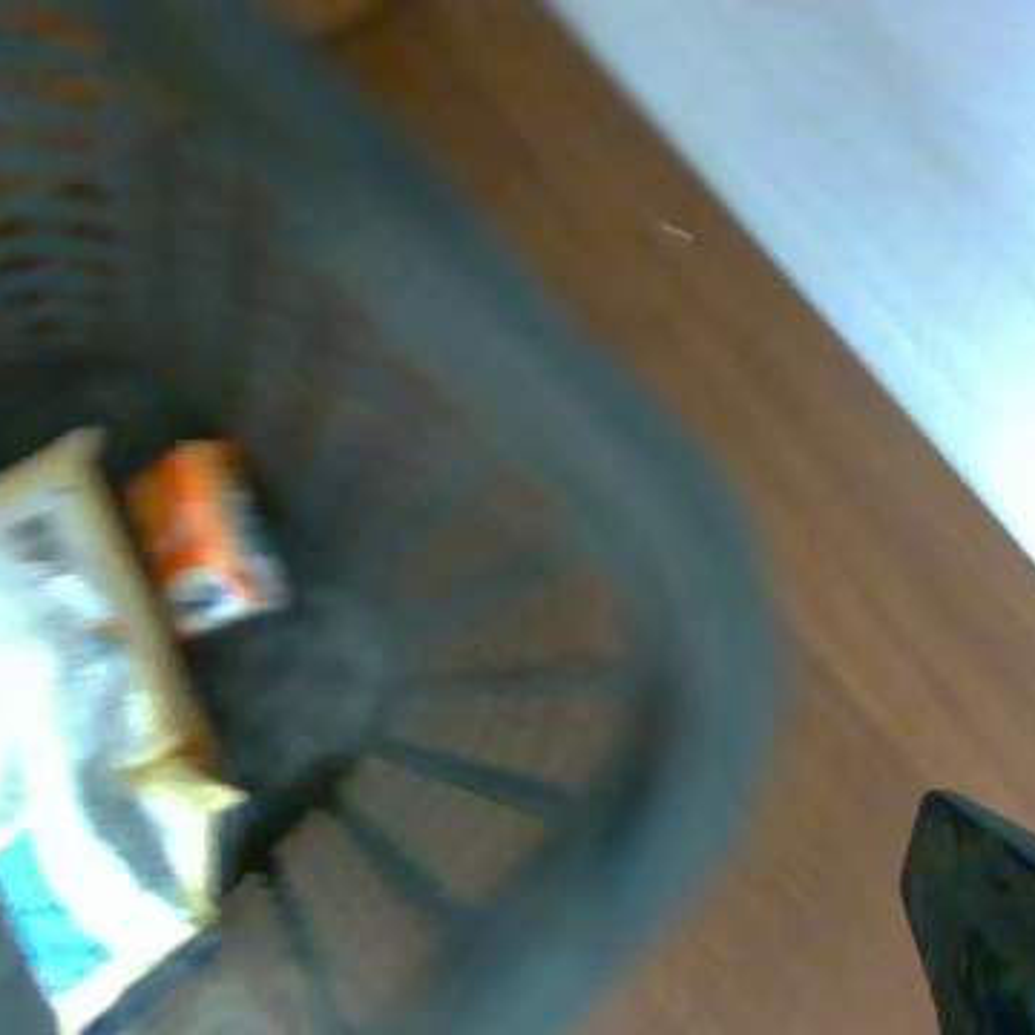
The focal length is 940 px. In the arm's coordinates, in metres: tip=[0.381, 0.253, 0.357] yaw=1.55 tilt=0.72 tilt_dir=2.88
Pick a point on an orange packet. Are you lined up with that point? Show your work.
Orange packet: at (217, 576)
Going straight down, the gripper lands at: (296, 770)
Error right in the image: about -0.037 m
Error up in the image: about 0.074 m
Image right, in the arm's axes = (cos(yaw), sin(yaw)) = (cos(1.55), sin(1.55)) = (0.021, 1.000)
Image up, in the arm's axes = (-sin(yaw), cos(yaw)) = (-1.000, 0.021)
Move = error right * image right + error up * image up = -0.037 * (0.021, 1.000) + 0.074 * (-1.000, 0.021) = (-0.075, -0.035) m
Target = tip + move = (0.381, 0.253) + (-0.075, -0.035) = (0.306, 0.218) m
Length of the move = sqrt((-0.075)^2 + (-0.035)^2) = 0.083 m
Lined up (within 0.02 m)? 0.083 >= 0.02, so no
